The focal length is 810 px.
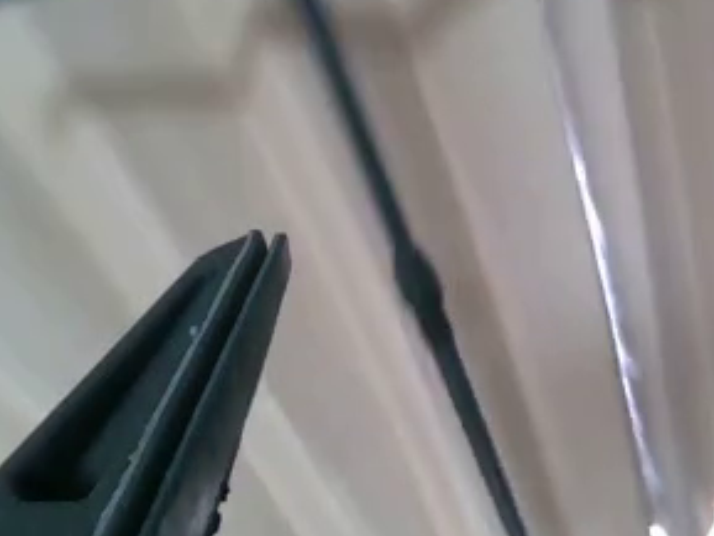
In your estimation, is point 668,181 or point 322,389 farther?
point 322,389

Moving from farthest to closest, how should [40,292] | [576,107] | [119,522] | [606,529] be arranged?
[606,529] > [40,292] > [576,107] > [119,522]

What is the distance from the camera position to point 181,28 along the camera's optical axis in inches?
29.40

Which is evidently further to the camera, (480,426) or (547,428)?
(547,428)

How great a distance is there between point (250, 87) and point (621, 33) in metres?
0.34

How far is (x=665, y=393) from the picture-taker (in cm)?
96.5

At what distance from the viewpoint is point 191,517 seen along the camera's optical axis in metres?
0.12

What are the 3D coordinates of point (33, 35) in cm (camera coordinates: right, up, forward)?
(-25.2, 18.6, 72.0)

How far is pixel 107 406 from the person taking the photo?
0.12 m

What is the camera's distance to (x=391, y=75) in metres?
0.78

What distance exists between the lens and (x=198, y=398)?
0.13 metres

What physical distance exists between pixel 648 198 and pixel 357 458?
528 mm

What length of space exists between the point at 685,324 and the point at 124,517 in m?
0.92

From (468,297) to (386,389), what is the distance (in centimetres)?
16.6

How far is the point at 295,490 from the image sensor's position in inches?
44.81

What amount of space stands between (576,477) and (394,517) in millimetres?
273

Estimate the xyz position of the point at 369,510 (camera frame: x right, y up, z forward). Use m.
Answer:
(0.021, -0.343, 1.163)

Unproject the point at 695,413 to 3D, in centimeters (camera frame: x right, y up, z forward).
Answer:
(45.1, -19.5, 102.6)

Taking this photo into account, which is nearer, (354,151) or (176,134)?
(354,151)

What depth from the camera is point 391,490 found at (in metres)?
1.16

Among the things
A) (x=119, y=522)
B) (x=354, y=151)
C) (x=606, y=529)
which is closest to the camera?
(x=119, y=522)

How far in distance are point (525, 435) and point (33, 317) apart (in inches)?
24.47

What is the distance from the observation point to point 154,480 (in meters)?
0.12
